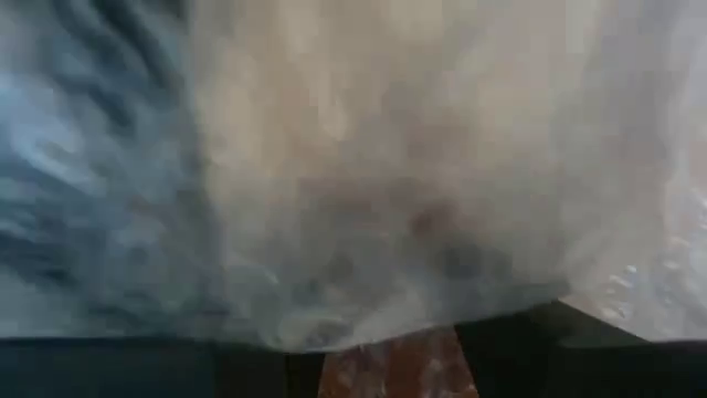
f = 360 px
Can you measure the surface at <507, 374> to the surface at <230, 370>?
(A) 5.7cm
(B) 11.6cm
(A) 5.7cm
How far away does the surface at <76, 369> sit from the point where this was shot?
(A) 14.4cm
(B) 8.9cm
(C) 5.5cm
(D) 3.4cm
(D) 3.4cm
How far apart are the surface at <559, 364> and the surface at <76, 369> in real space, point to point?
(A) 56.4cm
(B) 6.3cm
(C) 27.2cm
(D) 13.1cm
(B) 6.3cm
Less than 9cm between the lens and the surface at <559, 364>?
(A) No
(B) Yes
(B) Yes
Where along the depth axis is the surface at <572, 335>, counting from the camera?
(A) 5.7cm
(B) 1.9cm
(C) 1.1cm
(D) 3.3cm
(A) 5.7cm
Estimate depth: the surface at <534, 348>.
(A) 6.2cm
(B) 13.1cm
(A) 6.2cm
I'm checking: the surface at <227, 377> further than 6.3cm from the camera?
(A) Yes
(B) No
(B) No
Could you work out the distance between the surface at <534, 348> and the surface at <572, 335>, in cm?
0.7cm
